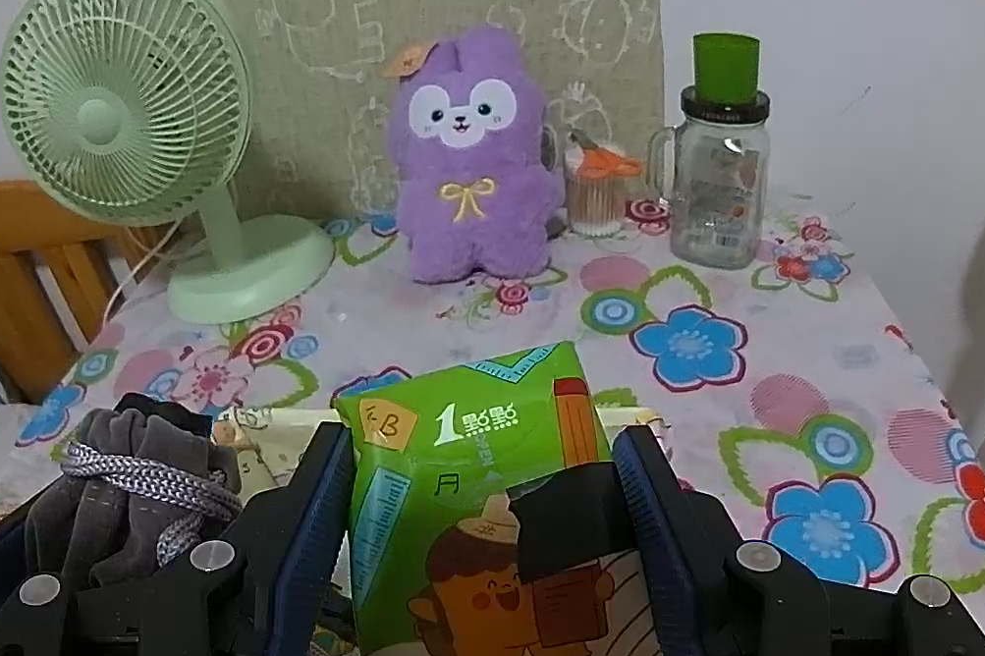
the green pack @ <465, 647> depth value: 8.3 cm
the green-lidded jar @ <710, 164> depth estimate: 43.4 cm
the purple plush @ <475, 204> breadth: 12.1 cm
distance from the green-lidded jar @ <710, 164> to the green pack @ <465, 647>: 42.1 cm
the purple plush @ <475, 204> depth from viewpoint: 47.6 cm
